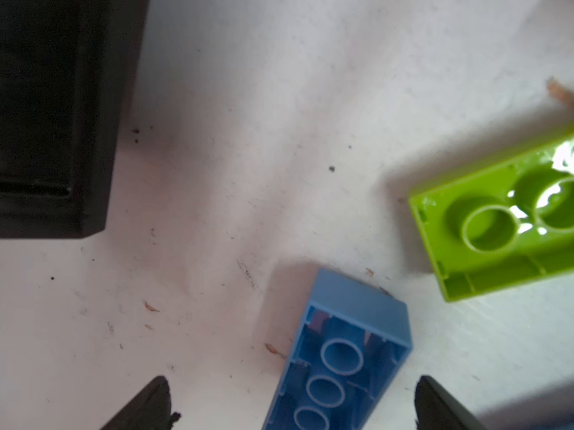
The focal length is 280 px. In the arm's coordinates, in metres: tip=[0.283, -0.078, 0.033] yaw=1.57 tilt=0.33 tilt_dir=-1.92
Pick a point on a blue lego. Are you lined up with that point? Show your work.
Blue lego: pixel (350, 349)
Going straight down, the gripper lands at: (297, 380)
Offset right in the image: about 0.017 m
Offset up in the image: about 0.016 m
Image right, in the arm's axes = (cos(yaw), sin(yaw)) = (cos(1.57), sin(1.57)) = (0.001, 1.000)
Image up, in the arm's axes = (-sin(yaw), cos(yaw)) = (-1.000, 0.001)
Move = offset right * image right + offset up * image up = 0.017 * (0.001, 1.000) + 0.016 * (-1.000, 0.001) = (-0.016, 0.017) m
Target = tip + move = (0.283, -0.078) + (-0.016, 0.017) = (0.267, -0.061) m
Length of the move = sqrt((-0.016)^2 + 0.017^2) = 0.023 m
Lined up (within 0.02 m)? 0.023 >= 0.02, so no
